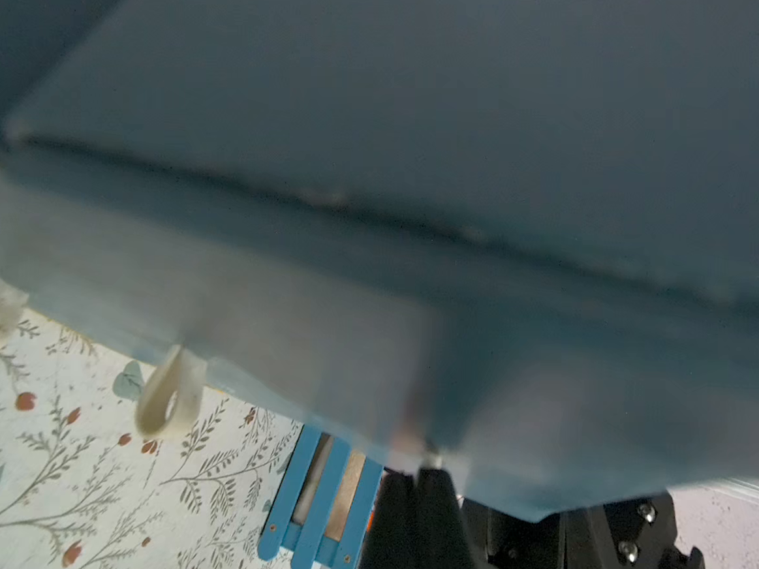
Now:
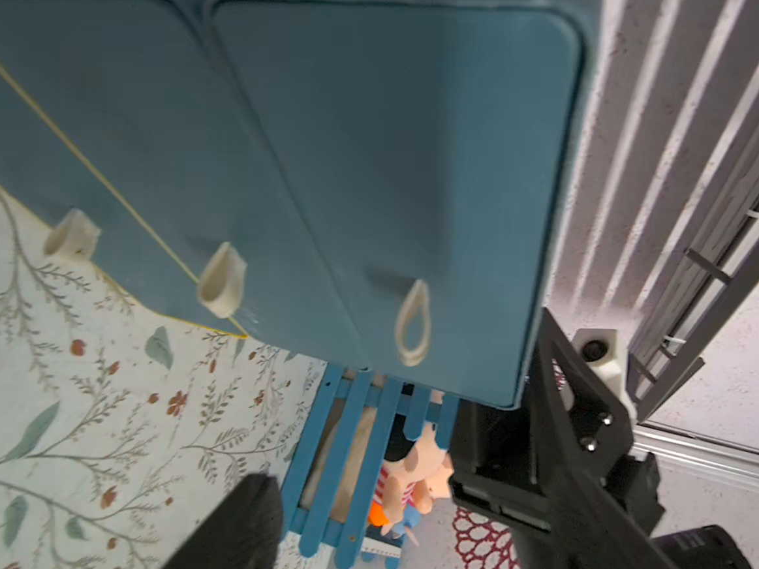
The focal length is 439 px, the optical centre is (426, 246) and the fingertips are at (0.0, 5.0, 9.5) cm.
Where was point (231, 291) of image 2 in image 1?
[185, 404]
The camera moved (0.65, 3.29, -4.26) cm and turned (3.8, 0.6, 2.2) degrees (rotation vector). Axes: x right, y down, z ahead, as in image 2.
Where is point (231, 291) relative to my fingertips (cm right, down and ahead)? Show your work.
Same point in image 1: (185, 404)
Lens distortion: small
With the camera's turn undone = (185, 404) rotated by (-3.8, -0.6, -2.2) degrees = (179, 448)
Parallax in y = 448 - 291 = 157 px
Pixels from centre = 448 - 246 = 202 px
Depth = (focal length * move down - pixels from centre * move ahead) / parallax = (439 * 3.29 - 202 * (-4.26)) / 157 = (1444.31 - (-860.52)) / 157 = 2304.83 / 157 = 14.7 cm
Right of the camera = (x - centre x) * depth / focal length = (231 - 426) * 14.7 / 439 = -6.5 cm
Down from the camera = (y - centre y) * depth / focal length = (291 - 246) * 14.7 / 439 = 1.5 cm
Offset = (right, down, depth) - fingertips = (-6.5, 1.5, 14.7) - (0.0, 5.0, 9.5) = (-6.5, -3.5, 5.2) cm
Between the fingers? no
